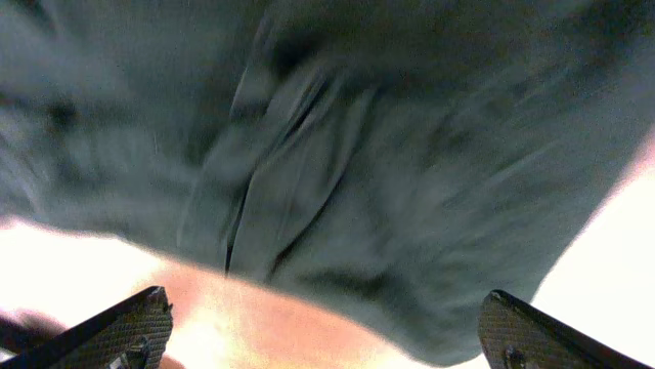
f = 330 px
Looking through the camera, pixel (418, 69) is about 6.7 inches away.
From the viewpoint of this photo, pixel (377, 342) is 9.6 inches away.
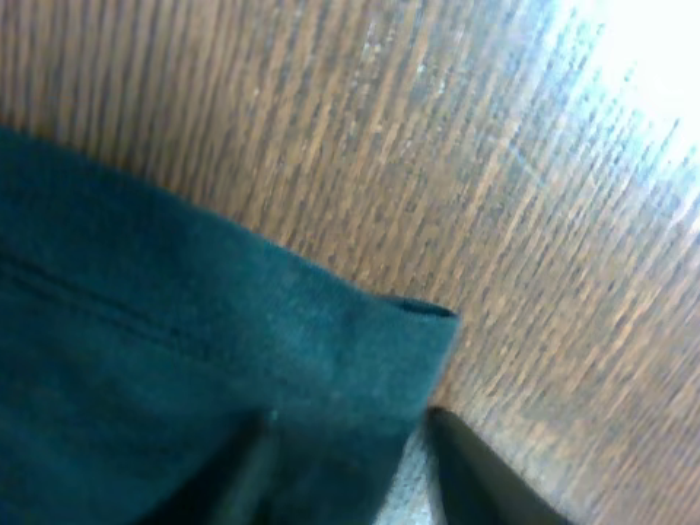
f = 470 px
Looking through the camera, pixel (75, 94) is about 3.0 inches away.
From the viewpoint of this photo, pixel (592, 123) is 2.9 inches away.
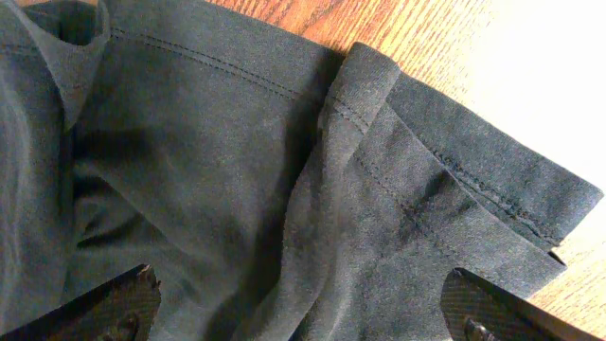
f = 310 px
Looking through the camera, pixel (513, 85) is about 4.6 inches away.
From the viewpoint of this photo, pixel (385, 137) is 5.0 inches away.
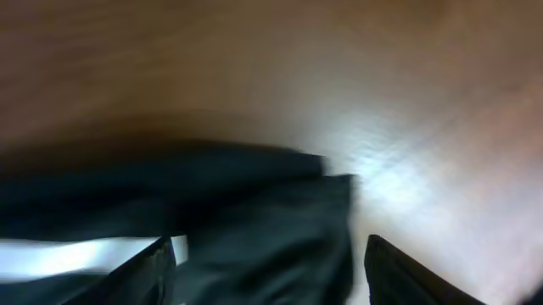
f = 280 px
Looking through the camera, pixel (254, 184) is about 7.5 inches away.
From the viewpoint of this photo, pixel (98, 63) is 5.8 inches away.
